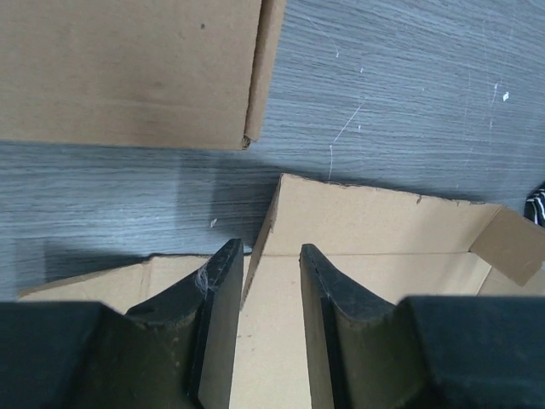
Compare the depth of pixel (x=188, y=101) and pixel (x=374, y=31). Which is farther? Pixel (x=374, y=31)
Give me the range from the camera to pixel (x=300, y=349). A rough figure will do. 28 centimetres
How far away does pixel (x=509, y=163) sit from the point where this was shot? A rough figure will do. 32 centimetres
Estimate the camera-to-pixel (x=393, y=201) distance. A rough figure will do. 25 centimetres
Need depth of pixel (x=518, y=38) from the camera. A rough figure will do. 25 centimetres
